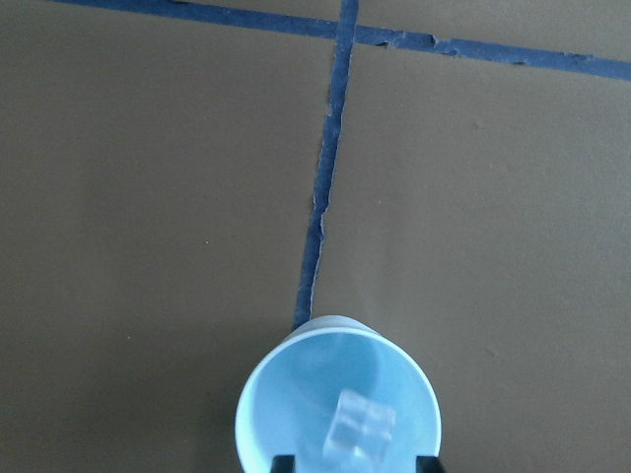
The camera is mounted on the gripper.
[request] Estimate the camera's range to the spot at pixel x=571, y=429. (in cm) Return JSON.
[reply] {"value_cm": 25.0}
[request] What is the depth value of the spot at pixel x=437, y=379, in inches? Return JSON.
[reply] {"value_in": 9.9}
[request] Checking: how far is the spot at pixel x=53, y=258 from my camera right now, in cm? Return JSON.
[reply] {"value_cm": 25.6}
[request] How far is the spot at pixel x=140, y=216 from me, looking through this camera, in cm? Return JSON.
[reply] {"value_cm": 25.5}
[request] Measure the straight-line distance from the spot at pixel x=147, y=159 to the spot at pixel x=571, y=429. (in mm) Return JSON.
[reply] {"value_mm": 278}
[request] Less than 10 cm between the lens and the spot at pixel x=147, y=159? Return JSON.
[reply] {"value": false}
